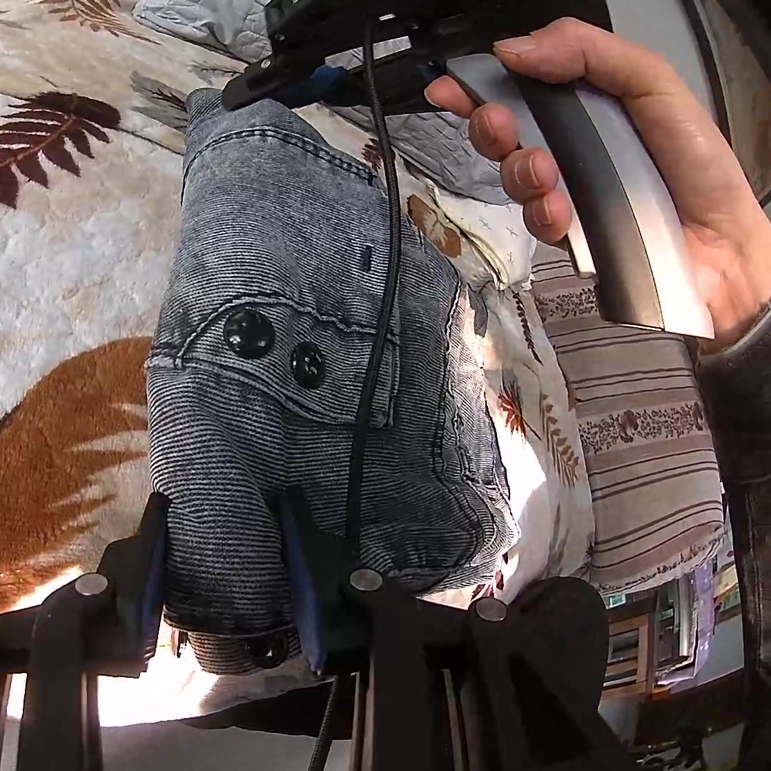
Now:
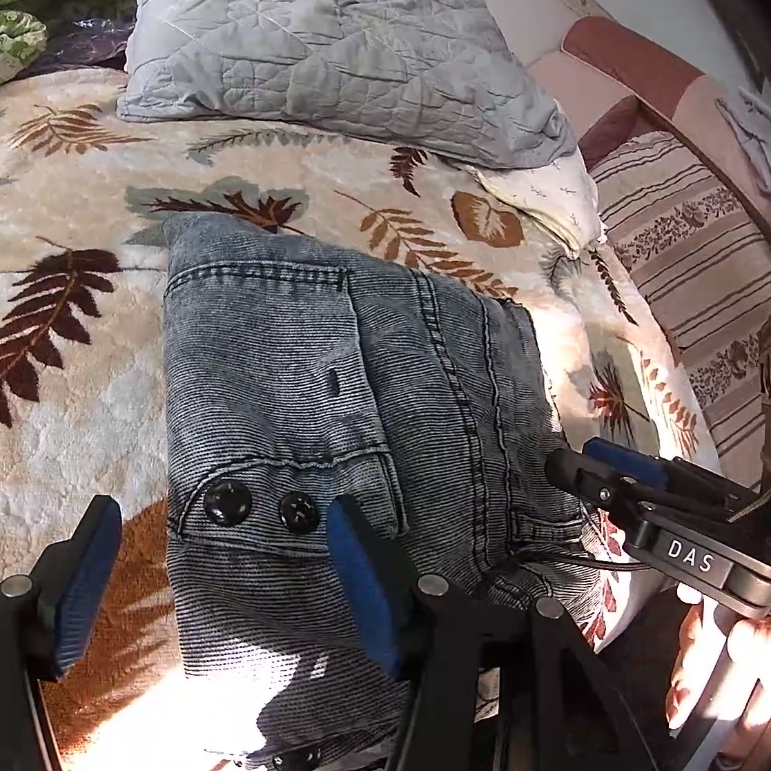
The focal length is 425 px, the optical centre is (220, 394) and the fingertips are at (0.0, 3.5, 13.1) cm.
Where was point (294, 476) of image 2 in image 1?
[312, 327]
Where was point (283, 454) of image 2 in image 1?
[307, 301]
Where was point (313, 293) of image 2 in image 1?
[348, 177]
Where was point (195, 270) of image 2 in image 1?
[239, 132]
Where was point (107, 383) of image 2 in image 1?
[90, 214]
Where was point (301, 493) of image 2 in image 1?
[315, 347]
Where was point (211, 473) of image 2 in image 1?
[236, 300]
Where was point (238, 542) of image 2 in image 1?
[253, 378]
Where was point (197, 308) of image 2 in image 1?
[238, 157]
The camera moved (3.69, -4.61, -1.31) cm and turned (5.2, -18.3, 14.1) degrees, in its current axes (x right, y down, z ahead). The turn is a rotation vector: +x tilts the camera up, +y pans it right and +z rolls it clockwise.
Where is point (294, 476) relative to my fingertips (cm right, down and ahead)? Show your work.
In image 1: (312, 327)
Lens distortion: small
With the camera's turn undone = (312, 327) rotated by (-5.2, 18.3, -14.1) degrees = (449, 320)
Parallax in y = 320 - 476 = -156 px
Pixels from centre = 320 - 394 = -74 px
Depth = (focal length * move down - pixels from centre * move ahead) / parallax = (425 * (-4.61) - (-74) * (-1.31)) / (-156) = (-1959.25 - 96.94) / (-156) = -2056.19 / (-156) = 13.2 cm
Right of the camera = (x - centre x) * depth / focal length = (294 - 220) * 13.2 / 425 = 2.3 cm
Down from the camera = (y - centre y) * depth / focal length = (476 - 394) * 13.2 / 425 = 2.5 cm
Offset = (right, down, depth) - fingertips = (2.3, 2.5, 13.2) - (0.0, 3.5, 13.1) = (2.3, -1.0, 0.1) cm
Between the fingers? maybe
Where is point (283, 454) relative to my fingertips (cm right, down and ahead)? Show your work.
In image 1: (307, 301)
Lens distortion: small
With the camera's turn undone = (307, 301) rotated by (-5.2, 18.3, -14.1) degrees = (435, 294)
Parallax in y = 294 - 454 = -160 px
Pixels from centre = 294 - 394 = -100 px
Depth = (focal length * move down - pixels from centre * move ahead) / parallax = (425 * (-4.61) - (-100) * (-1.31)) / (-160) = (-1959.25 - 131) / (-160) = -2090.25 / (-160) = 13.1 cm
Right of the camera = (x - centre x) * depth / focal length = (283 - 220) * 13.1 / 425 = 1.9 cm
Down from the camera = (y - centre y) * depth / focal length = (454 - 394) * 13.1 / 425 = 1.8 cm
Offset = (right, down, depth) - fingertips = (1.9, 1.8, 13.1) - (0.0, 3.5, 13.1) = (1.9, -1.7, 0.0) cm
Between the fingers? maybe
